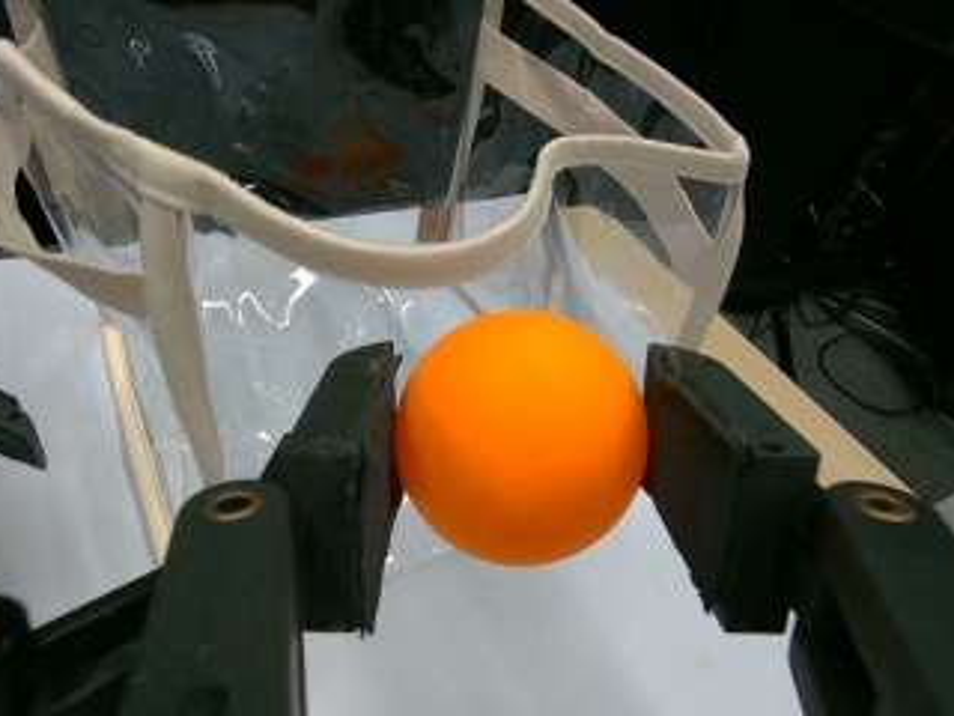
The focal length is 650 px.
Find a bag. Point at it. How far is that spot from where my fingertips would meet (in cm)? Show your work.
Where the fingertips would meet: pixel (518, 395), depth ≈ 11.2 cm
Bag: pixel (335, 174), depth ≈ 43.1 cm
Ahead = object depth - fingertip depth = 43.1 - 11.2 = 31.9 cm
Right of the fingertips ≈ -9.6 cm
Down from the fingertips ≈ -12.8 cm
Total distance = sqrt(ahead^2 + right^2 + down^2) = sqrt(31.9^2 + (-9.6)^2 + (-12.8)^2) = 35.7 cm
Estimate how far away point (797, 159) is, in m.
1.384
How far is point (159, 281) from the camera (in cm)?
14.3
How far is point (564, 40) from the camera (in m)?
0.303
